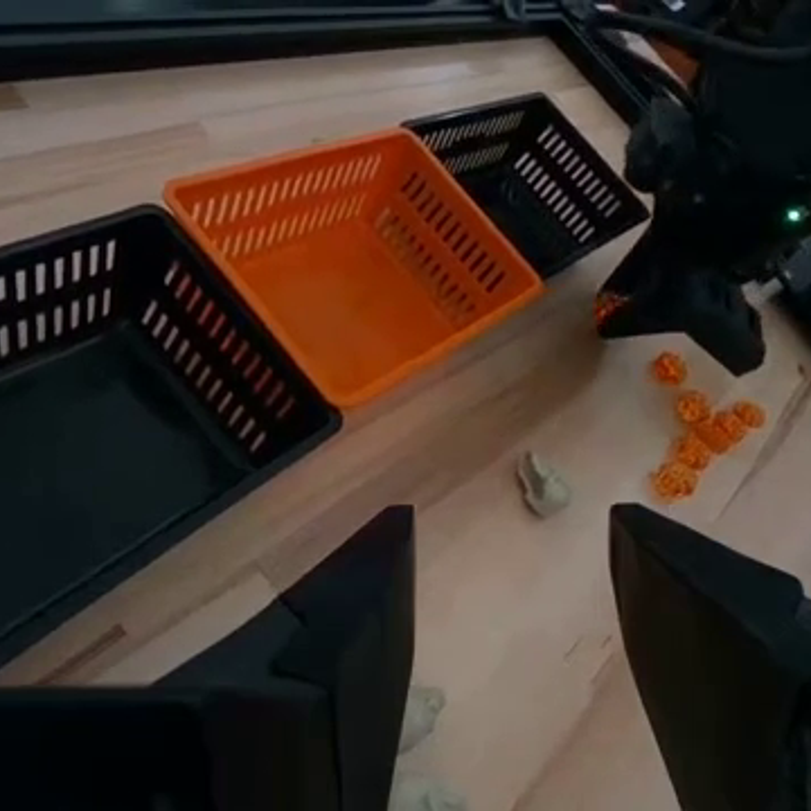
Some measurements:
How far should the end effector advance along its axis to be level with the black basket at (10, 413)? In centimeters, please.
15.0cm.
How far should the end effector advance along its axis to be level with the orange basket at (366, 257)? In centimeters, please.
30.5cm.
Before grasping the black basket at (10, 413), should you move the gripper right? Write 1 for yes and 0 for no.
0
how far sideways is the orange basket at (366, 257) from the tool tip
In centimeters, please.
Left: 6.2cm.
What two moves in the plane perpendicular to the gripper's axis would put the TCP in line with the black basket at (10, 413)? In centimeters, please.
Left: 17.3cm, then down: 3.5cm.
